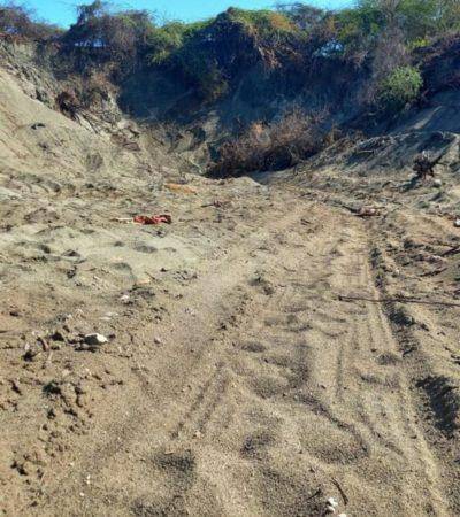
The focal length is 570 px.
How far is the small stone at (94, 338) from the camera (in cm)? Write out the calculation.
Opposite edges: (83, 340), (108, 340)
Physical size ≈ 15.4 cm
Size in pixels = 108 − 83 = 25 px
Depth = focal length × physical size ÷ size in pixels = 570 × 15.4 ÷ 25 = 351.1 cm
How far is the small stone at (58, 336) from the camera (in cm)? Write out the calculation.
Opposite edges: (49, 336), (64, 336)
Physical size ≈ 9.4 cm
Size in pixels = 64 − 49 = 15 px
Depth = focal length × physical size ÷ size in pixels = 570 × 9.4 ÷ 15 = 357.2 cm
